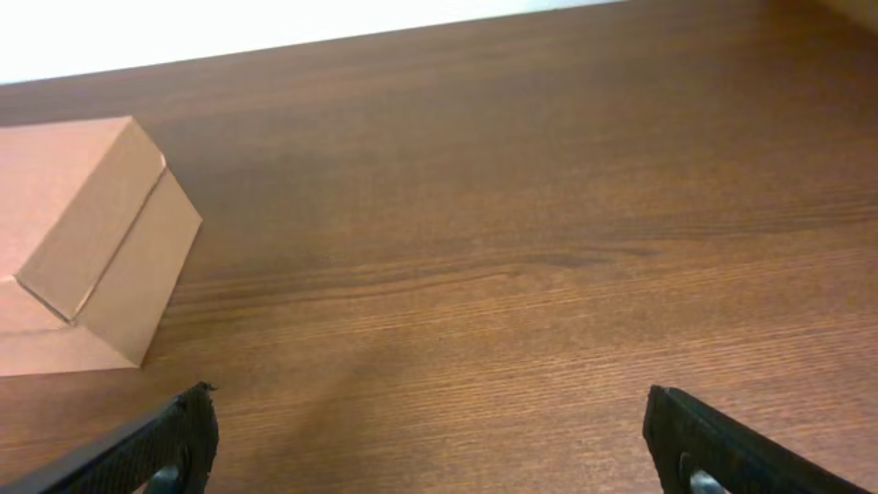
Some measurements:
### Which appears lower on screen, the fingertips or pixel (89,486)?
pixel (89,486)

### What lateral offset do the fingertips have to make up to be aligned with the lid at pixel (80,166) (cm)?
left by 20.9 cm

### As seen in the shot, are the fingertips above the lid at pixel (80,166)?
no

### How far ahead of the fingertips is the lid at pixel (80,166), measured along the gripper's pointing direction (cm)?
18.0 cm

